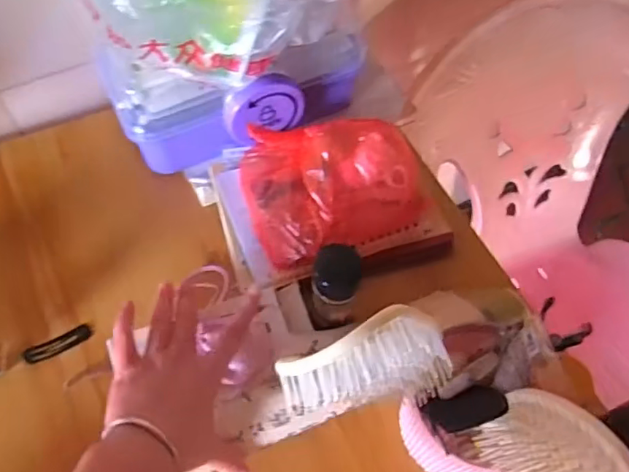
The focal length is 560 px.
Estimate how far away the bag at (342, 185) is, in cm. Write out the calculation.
Edge pixels: (242, 191), (421, 192)
True size: about 16.7 cm
Size in the image = sqrt((421 - 242)^2 + (192 - 191)^2) = 179 px
Depth = focal length * true size / size in the image = 560 * 16.7 / 179 = 52.2 cm
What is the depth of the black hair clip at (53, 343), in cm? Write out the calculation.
Edge pixels: (23, 360), (93, 329)
True size: about 6.8 cm
Size in the image = sqrt((93 - 23)^2 + (360 - 329)^2) = 77 px
Depth = focal length * true size / size in the image = 560 * 6.8 / 77 = 49.5 cm
